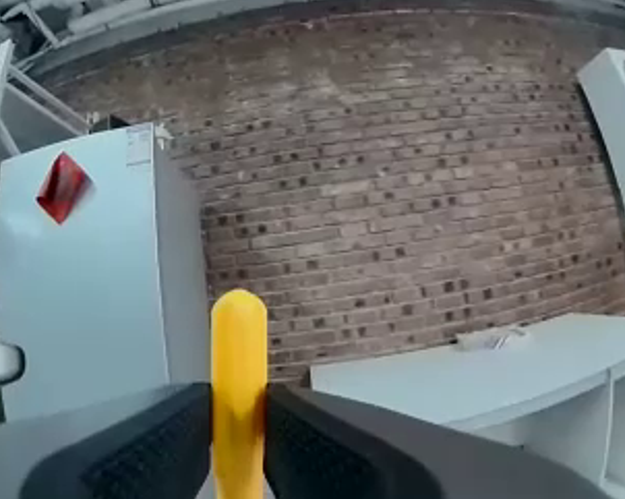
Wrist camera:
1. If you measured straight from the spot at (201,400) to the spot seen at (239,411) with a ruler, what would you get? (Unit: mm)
roughly 15 mm
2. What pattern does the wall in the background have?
Rows of bricks
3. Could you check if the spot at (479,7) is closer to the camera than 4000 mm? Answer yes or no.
yes
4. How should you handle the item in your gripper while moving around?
Keep a steady, moderate grip and move smoothly so it doesn't slip or knock into anything.
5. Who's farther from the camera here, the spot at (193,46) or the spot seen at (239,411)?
the spot at (193,46)
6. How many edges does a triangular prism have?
Nine edges
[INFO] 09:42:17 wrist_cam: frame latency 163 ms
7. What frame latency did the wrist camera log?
The wrist camera logged a frame latency of 163 ms.
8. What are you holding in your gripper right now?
A yellow stick-like object with a rounded end
